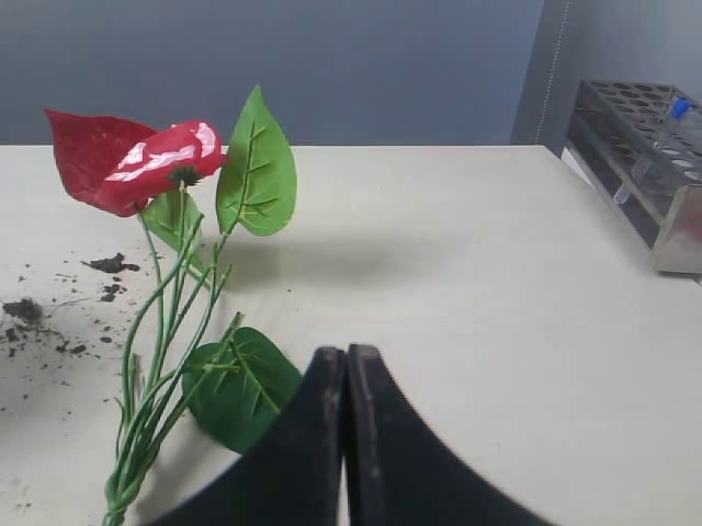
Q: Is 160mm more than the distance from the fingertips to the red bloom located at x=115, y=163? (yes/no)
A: no
